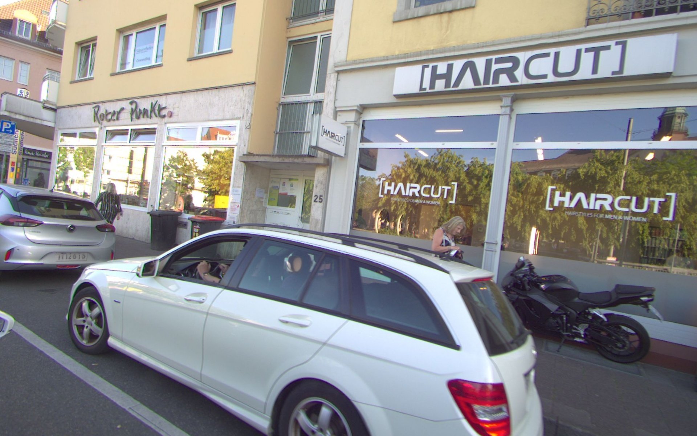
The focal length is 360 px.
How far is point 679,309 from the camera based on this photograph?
480 centimetres

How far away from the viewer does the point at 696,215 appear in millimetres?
8274

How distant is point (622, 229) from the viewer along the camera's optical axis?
9123 mm

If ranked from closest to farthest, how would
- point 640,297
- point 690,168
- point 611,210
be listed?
point 640,297 → point 611,210 → point 690,168

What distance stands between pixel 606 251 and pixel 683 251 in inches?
60.2

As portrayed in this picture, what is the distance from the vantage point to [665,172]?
875 centimetres

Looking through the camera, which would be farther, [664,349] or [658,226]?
[658,226]

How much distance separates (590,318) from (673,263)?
535cm

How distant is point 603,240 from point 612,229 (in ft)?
1.04

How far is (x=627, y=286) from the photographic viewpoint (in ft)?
14.8

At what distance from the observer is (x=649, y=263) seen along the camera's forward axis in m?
8.63

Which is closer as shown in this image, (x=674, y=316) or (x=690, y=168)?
(x=674, y=316)

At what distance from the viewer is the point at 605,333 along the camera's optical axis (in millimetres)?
4577

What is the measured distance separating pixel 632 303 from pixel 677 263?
5.31m

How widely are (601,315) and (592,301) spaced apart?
0.19 m

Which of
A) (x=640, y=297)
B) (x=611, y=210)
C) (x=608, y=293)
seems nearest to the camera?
(x=640, y=297)

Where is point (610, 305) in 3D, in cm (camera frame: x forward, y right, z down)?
(460, 334, 96)

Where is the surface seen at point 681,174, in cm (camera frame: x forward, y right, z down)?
(859, 795, -124)

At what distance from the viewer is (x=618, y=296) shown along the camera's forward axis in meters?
4.45

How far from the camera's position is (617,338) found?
14.8 feet

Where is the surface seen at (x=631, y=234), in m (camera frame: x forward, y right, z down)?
(9.02, 7.08, 0.17)

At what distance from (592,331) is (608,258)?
578cm

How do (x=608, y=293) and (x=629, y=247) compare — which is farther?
(x=629, y=247)
